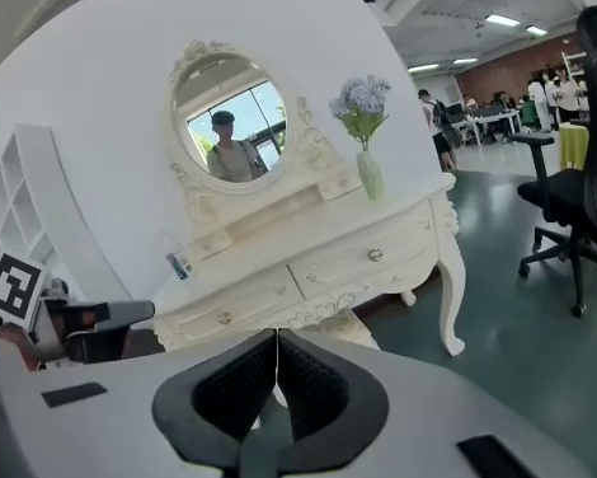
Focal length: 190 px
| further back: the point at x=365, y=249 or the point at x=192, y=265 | The point at x=192, y=265 |
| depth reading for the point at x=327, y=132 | 72 cm |
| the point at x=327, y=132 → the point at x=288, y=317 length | 70 cm |
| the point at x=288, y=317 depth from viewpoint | 50 cm |
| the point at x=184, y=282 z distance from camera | 55 cm |
